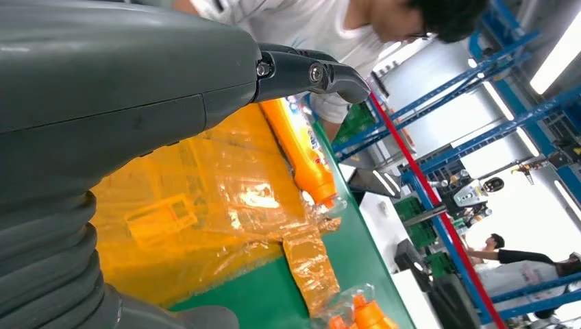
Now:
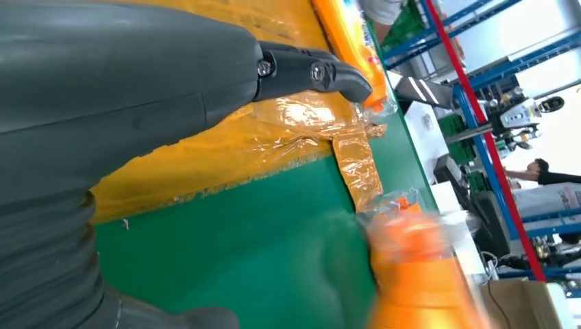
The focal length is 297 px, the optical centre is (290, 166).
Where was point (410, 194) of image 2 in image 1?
[366, 291]
